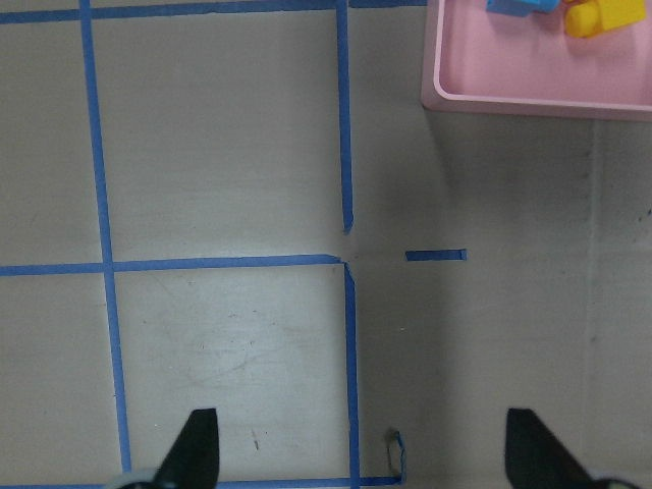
Input: How far must you still advance to be level with the yellow block at (589, 17)?
Output: It's 27.7 cm.
Input: what in-plane offset gets the end effector aligned with the yellow block at (589, 17) in the wrist cam view
Output: Move the gripper 21.1 cm right and 22.6 cm up.
